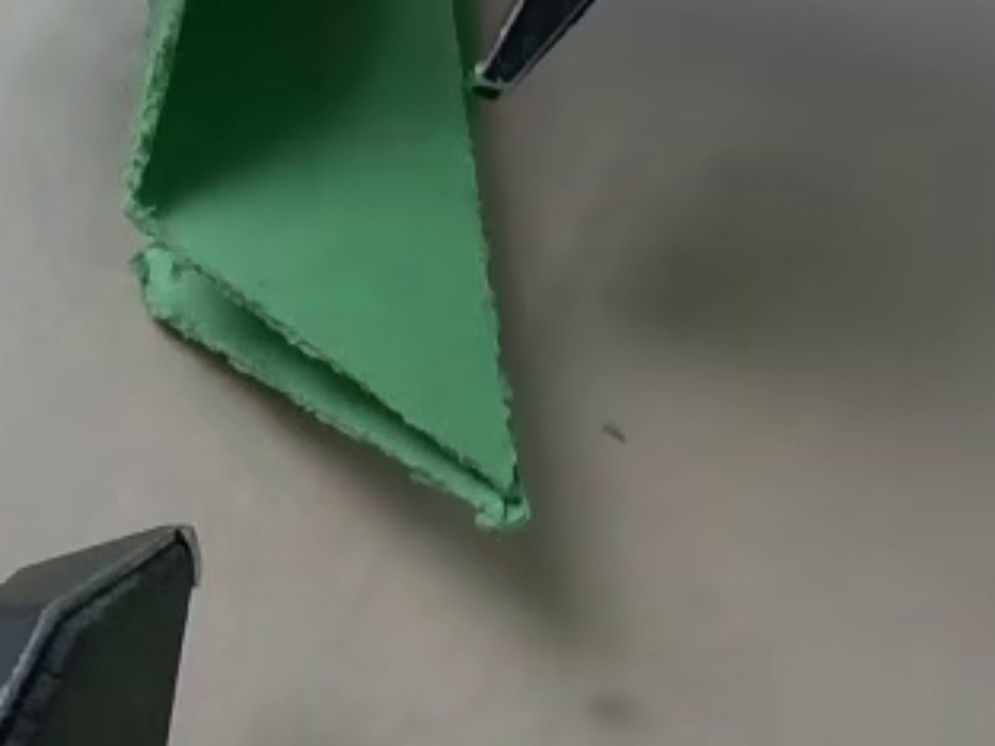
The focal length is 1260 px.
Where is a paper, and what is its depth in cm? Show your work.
Pixel: (320, 145)
Endpoints: (130, 147), (474, 119)
Apparent size = sqrt((474 - 130)**2 + (147 - 119)**2) = 345 px
Real size ~ 3.9 cm
Distance from the camera = focal length * real size / apparent size = 1260 * 3.9 / 345 = 14.2 cm
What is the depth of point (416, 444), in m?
0.124
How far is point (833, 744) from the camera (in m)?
0.133
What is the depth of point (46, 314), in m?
0.137
